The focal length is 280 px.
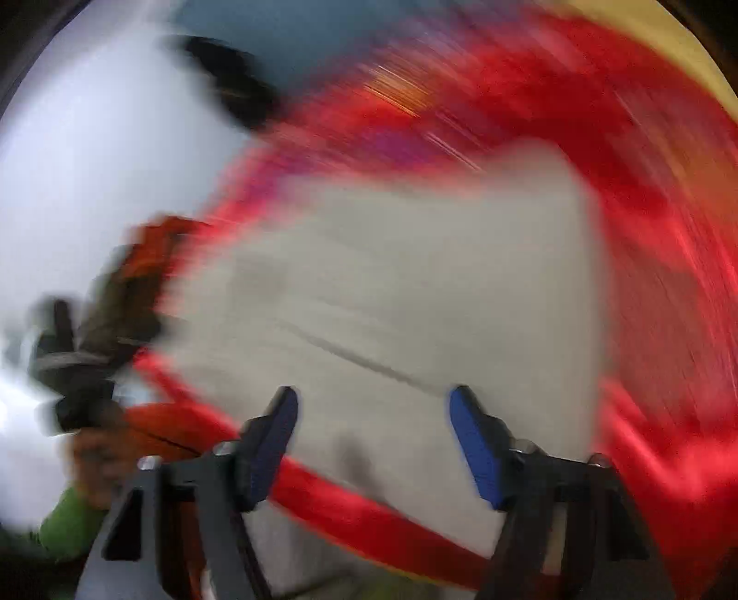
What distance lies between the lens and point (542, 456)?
66mm

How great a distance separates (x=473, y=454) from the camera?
0.270ft

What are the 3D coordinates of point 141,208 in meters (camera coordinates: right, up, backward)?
(-1.646, 0.771, -1.413)

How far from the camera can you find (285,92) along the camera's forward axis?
1.915 metres

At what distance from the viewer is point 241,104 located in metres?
1.721

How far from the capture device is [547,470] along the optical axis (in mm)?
61

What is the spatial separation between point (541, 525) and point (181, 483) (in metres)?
0.095

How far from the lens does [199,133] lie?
1651mm

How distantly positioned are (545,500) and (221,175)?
2.599 meters

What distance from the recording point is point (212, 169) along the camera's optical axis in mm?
1840

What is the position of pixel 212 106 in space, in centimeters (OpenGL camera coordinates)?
(-137.8, 180.9, -164.0)

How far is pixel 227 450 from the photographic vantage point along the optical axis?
7.3cm

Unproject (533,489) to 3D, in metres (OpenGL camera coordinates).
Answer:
(0.042, -0.045, -0.055)

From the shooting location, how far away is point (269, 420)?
0.091 m

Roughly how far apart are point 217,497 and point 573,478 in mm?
97
